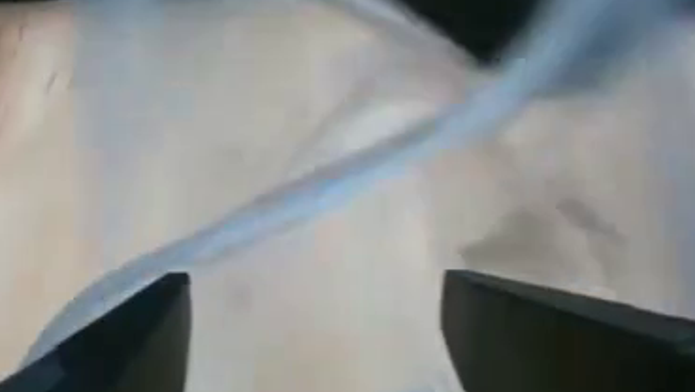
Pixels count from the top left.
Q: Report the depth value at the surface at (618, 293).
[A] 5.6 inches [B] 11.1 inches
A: [B] 11.1 inches
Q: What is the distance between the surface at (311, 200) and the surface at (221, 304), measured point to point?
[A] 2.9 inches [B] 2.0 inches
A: [A] 2.9 inches
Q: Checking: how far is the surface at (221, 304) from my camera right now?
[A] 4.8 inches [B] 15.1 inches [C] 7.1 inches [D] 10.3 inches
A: [D] 10.3 inches
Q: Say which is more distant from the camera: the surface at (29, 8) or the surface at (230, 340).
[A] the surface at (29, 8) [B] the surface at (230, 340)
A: [A] the surface at (29, 8)
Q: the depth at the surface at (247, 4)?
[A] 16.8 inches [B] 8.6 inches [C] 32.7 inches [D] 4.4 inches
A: [A] 16.8 inches
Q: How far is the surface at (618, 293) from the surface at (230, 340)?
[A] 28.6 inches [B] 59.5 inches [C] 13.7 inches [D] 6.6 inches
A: [D] 6.6 inches
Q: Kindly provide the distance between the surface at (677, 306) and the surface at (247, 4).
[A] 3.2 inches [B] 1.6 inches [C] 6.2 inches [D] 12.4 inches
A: [D] 12.4 inches
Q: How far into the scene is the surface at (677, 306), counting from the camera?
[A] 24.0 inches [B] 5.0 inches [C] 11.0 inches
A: [C] 11.0 inches
